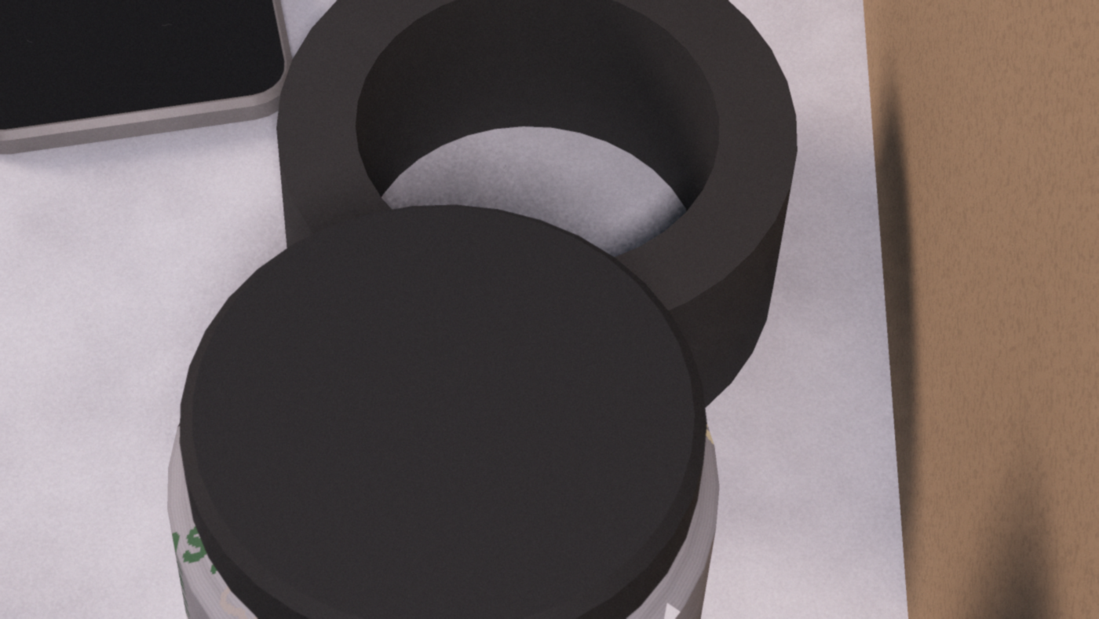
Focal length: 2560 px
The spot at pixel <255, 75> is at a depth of 59.0 centimetres.
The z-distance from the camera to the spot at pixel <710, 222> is 51.9 centimetres.
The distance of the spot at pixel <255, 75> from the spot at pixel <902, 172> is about 15.1 centimetres.
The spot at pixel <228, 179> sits 58.2 centimetres from the camera.
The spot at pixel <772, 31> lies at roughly 61.4 centimetres from the camera.
